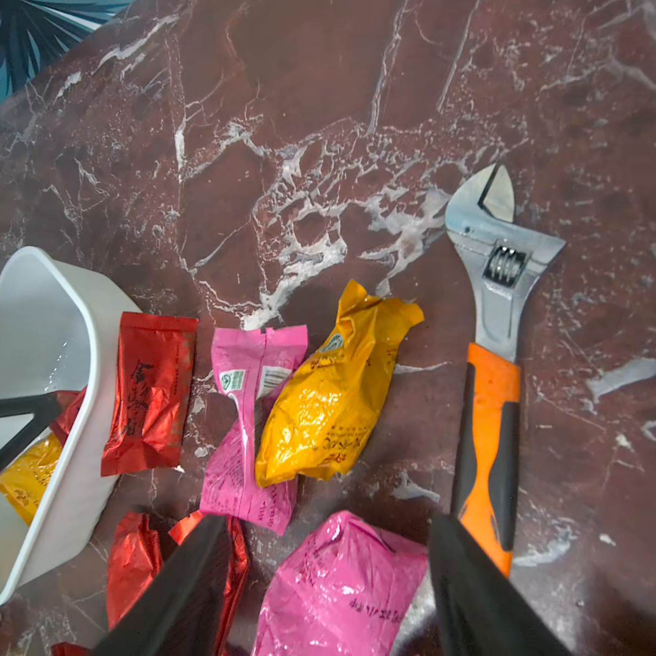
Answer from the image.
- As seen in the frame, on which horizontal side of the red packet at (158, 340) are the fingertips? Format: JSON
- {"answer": "right"}
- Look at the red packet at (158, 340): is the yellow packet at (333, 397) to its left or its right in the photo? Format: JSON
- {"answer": "right"}
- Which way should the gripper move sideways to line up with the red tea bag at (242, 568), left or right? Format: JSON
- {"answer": "left"}
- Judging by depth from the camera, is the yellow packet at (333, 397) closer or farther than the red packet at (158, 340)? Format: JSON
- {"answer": "closer"}
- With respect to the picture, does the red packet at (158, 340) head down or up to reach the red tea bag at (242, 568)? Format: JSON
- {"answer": "down"}
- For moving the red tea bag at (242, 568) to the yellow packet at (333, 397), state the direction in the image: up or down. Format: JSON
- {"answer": "up"}
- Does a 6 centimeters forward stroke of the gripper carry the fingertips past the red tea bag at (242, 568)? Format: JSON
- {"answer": false}
